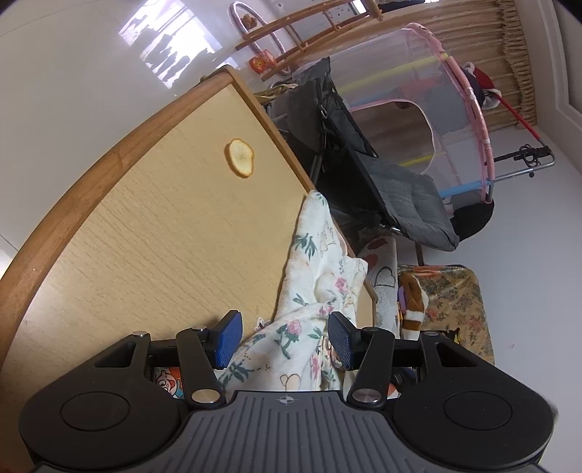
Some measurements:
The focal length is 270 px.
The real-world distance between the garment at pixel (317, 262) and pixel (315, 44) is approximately 173 cm.
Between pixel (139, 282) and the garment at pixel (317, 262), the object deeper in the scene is the garment at pixel (317, 262).
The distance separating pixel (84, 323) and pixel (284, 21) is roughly 185 cm.
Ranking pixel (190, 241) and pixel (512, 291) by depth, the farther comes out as pixel (512, 291).
